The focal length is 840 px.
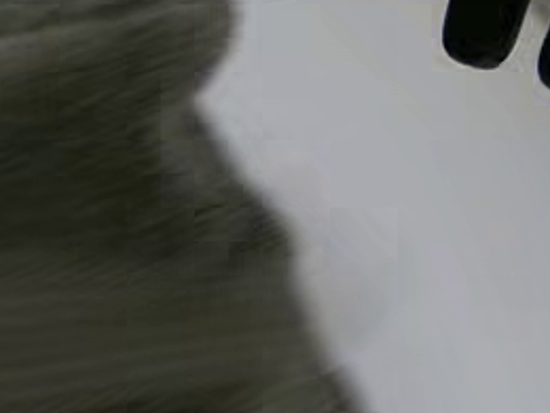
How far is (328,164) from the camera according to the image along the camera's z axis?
372 millimetres

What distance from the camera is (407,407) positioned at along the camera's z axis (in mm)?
299

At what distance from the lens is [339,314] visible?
0.312m

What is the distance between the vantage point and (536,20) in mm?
669

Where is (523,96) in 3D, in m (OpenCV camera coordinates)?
(0.168, -0.074, 0.570)

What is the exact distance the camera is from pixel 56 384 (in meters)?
0.226

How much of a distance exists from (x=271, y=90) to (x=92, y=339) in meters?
0.176

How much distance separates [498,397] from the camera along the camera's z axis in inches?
13.17

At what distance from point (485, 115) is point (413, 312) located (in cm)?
21.0

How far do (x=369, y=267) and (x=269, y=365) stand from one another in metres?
0.082

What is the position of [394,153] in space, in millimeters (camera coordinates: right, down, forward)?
(58, -26, 413)

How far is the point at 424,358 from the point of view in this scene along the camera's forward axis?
32.2 centimetres

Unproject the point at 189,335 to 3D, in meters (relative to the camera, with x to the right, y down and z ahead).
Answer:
(-0.027, 0.041, 0.264)

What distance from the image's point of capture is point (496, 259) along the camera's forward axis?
15.84 inches

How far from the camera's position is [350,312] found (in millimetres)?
316
